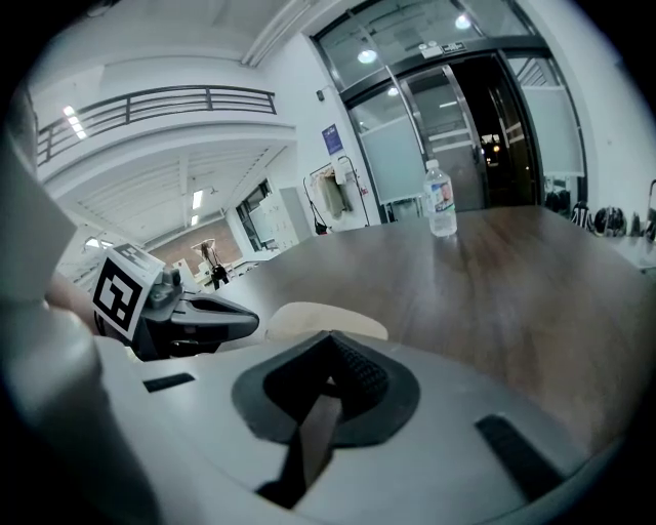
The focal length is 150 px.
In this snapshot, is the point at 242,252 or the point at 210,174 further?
the point at 242,252

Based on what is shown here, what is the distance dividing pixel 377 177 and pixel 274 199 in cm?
220.3

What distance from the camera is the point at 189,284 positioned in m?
4.580

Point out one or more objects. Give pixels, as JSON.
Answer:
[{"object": "case", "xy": [317, 319]}]

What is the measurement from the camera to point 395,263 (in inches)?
13.22

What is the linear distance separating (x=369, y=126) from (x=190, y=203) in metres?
5.278

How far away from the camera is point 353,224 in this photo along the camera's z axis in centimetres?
270.4

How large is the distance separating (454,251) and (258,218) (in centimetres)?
640.7

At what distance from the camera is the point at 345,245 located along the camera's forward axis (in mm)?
579

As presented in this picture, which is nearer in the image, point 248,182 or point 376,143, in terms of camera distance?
point 376,143

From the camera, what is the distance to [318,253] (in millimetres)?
607

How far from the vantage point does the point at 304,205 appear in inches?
130.06

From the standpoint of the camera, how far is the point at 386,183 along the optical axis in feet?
7.902

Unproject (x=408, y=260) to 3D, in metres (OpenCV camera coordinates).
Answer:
(0.175, 0.007, 0.325)

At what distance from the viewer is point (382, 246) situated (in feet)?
1.476

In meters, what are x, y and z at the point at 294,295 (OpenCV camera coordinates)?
(-0.083, 0.089, 0.352)

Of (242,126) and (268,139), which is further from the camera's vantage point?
(268,139)

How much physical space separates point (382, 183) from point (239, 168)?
358.8 cm
